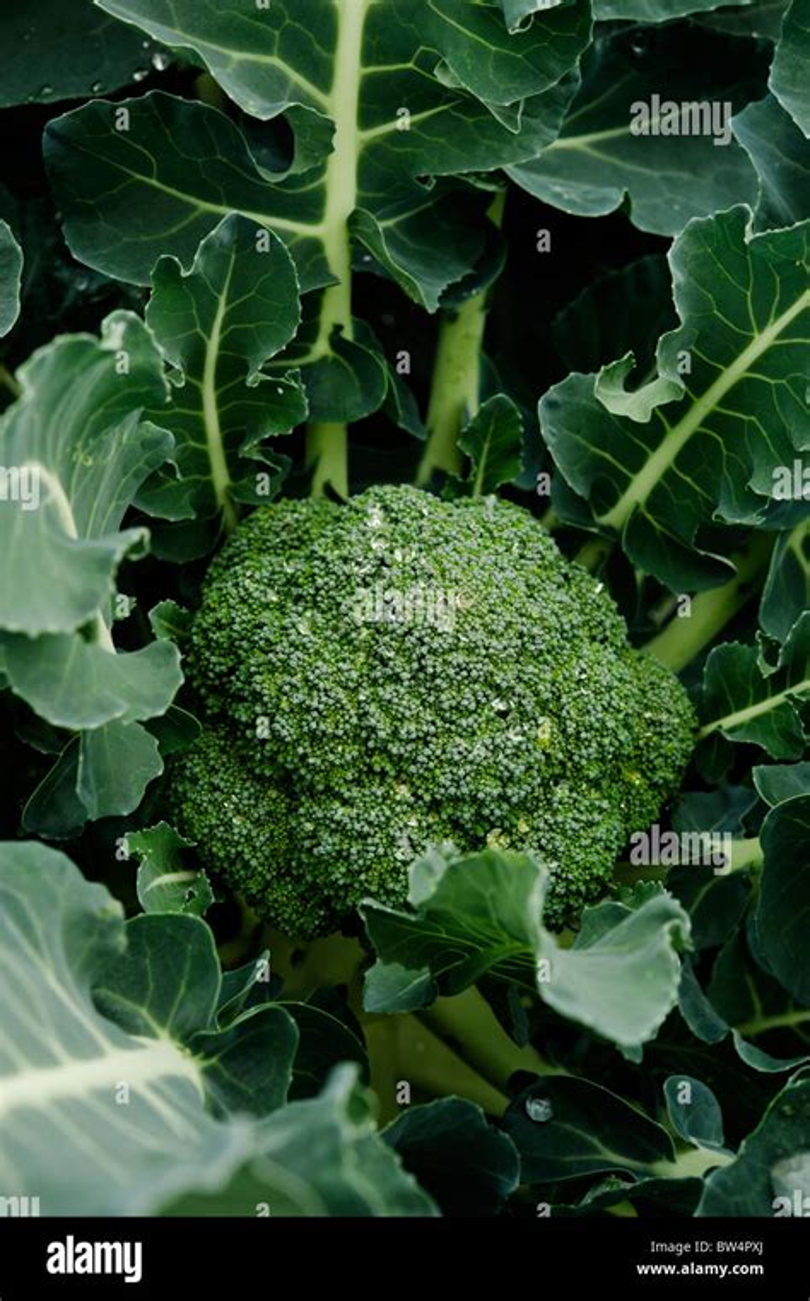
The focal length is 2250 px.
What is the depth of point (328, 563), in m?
0.732
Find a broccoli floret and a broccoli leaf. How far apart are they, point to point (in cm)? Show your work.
Broccoli floret: at (416, 708), depth ≈ 71.7 cm
Broccoli leaf: at (522, 949), depth ≈ 65.5 cm
Gap across the image ≈ 7.5 cm
Depth gap = 71.7 − 65.5 = 6.2 cm
Distance = √(gap across the image² + depth gap²) = √(7.5² + 6.2²) = 9.7 cm
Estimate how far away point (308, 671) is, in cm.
71.9
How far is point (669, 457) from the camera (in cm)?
77.0
